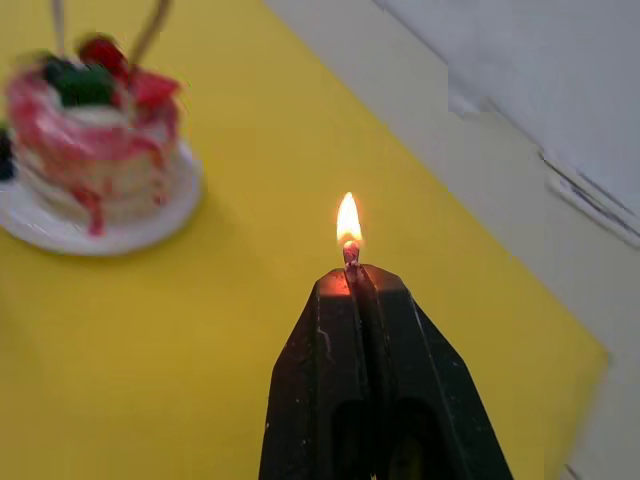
[INFO] viewer distance to pixel [84, 167]: 7.6in
[INFO] viewer distance to pixel [157, 217]: 9.5in
[INFO] viewer distance to pixel [365, 110]: 17.2in
[INFO] viewer distance to pixel [39, 143]: 7.3in
[INFO] viewer distance to pixel [381, 301]: 2.9in
[INFO] viewer distance to pixel [100, 203]: 8.4in
[INFO] pixel [428, 348] depth from viewpoint: 2.6in
